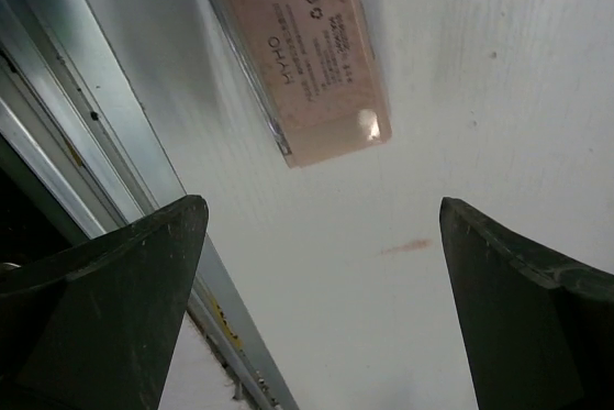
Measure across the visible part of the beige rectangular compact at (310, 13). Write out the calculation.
True size ≈ 4.5 cm
Edges: (227, 33), (359, 2)
Size in pixels = sqrt((359 - 227)^2 + (33 - 2)^2) = 136 px
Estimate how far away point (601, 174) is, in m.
0.232
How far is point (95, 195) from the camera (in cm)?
19.7
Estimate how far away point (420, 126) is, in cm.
19.0
